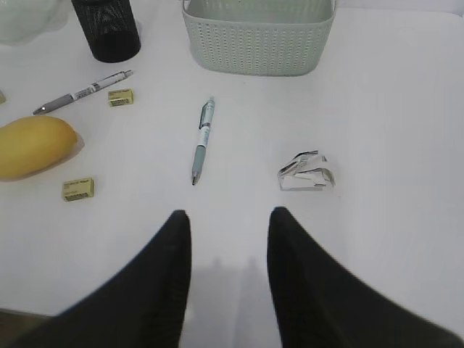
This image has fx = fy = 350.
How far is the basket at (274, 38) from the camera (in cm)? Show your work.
True span ≈ 18.5 cm
Opposite edges: (189, 37), (327, 37)
Apparent span = 327 - 189 = 138 px
Distance from the camera = focal length * true span / apparent span = 350 * 18.5 / 138 = 46.9 cm
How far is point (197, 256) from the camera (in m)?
0.351
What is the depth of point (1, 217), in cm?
38.7
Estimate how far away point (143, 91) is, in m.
0.505
